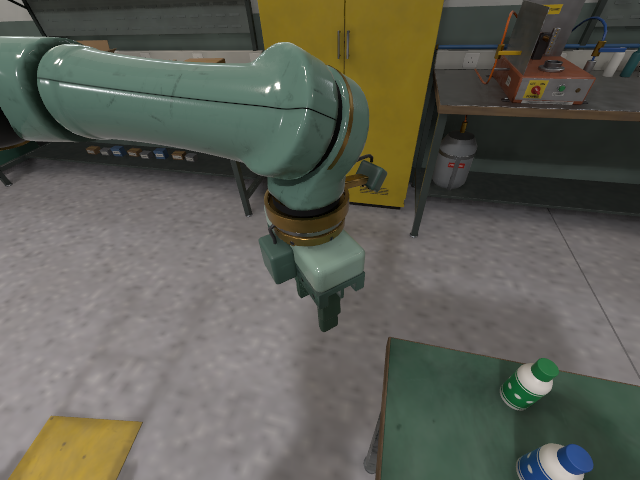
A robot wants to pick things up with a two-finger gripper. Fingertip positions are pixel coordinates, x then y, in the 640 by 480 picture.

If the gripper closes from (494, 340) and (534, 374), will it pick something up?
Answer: No

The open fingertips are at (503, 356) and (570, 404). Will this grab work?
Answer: Yes

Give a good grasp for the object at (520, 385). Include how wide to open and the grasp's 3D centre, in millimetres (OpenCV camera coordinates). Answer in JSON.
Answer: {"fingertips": [[513, 359], [557, 399]], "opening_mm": 57, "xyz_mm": [278, 180, 372]}

